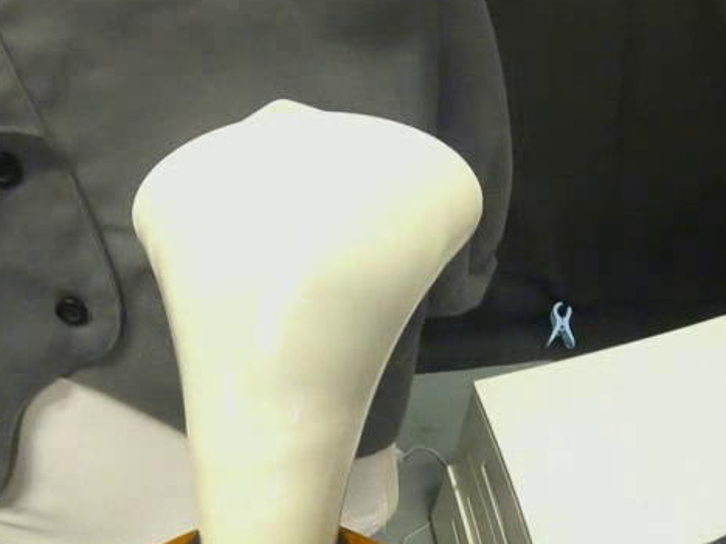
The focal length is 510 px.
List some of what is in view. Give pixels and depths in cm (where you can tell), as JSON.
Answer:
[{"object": "grey shirt", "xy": [65, 64], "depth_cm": 13.9}, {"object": "white cabinet", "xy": [655, 453]}, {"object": "small blue clip", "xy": [562, 324], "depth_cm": 125.0}, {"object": "dark booth cloth", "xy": [686, 110]}, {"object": "garment steamer", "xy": [300, 375], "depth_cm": 11.2}]

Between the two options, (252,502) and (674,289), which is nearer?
(252,502)

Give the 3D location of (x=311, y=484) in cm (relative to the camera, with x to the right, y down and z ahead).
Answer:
(-1.0, 5.6, 10.7)

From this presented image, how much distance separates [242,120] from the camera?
166mm

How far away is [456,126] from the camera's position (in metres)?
0.217

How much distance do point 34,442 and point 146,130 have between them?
0.212 m

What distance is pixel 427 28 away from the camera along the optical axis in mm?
165

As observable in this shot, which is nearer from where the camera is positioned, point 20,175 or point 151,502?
point 20,175

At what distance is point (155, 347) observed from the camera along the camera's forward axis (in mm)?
210

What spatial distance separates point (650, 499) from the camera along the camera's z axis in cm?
43.9

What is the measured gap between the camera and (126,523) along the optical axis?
10.96 inches

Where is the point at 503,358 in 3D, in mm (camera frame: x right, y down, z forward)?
(375, 249, 1288)

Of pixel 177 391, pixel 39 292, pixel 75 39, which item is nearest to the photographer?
pixel 75 39

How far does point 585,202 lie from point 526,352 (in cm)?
48.6

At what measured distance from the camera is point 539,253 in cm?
118.3

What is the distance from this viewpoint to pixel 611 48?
2.688 ft

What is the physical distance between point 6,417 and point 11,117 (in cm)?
18.5

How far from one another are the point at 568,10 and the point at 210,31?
35.44 inches
